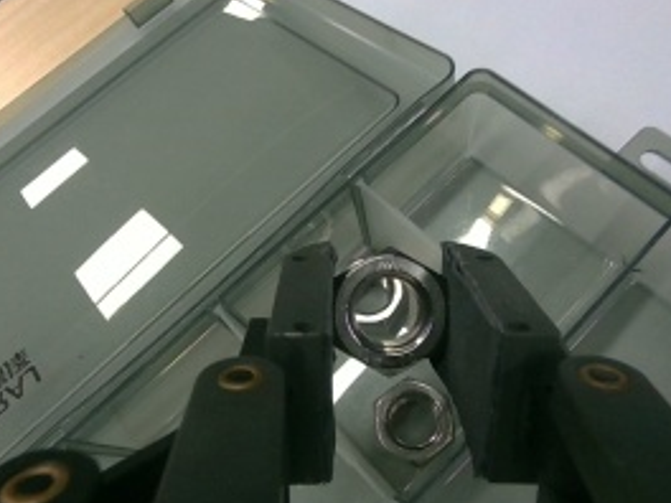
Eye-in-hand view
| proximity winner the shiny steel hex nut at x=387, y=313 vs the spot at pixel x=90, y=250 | The shiny steel hex nut at x=387, y=313. |
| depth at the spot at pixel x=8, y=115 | 22cm. |
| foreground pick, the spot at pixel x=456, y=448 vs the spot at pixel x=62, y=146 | The spot at pixel x=456, y=448. |
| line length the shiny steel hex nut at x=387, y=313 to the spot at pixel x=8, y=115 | 20cm. |
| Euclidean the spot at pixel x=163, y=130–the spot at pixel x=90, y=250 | 5cm. |
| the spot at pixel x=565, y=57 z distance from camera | 20cm. |
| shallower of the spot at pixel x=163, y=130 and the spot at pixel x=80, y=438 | The spot at pixel x=80, y=438. |
